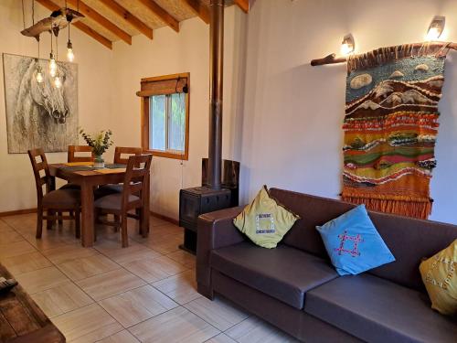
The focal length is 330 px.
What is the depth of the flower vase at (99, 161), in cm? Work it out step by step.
Edge pixels: (98, 155), (98, 168)
Actual size ~ 14.9 cm
Size in the image = 168 - 155 = 13 px
Distance = focal length * actual size / size in the image = 330 * 14.9 / 13 = 378.2 cm
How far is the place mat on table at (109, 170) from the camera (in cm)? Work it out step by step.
Edge pixels: (93, 170), (125, 170)
Actual size ~ 35.3 cm
Size in the image = 125 - 93 = 32 px
Distance = focal length * actual size / size in the image = 330 * 35.3 / 32 = 364.0 cm
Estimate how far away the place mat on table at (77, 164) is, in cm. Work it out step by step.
Edge pixels: (65, 164), (93, 164)
Actual size ~ 35.0 cm
Size in the image = 93 - 65 = 28 px
Distance = focal length * actual size / size in the image = 330 * 35.0 / 28 = 412.5 cm
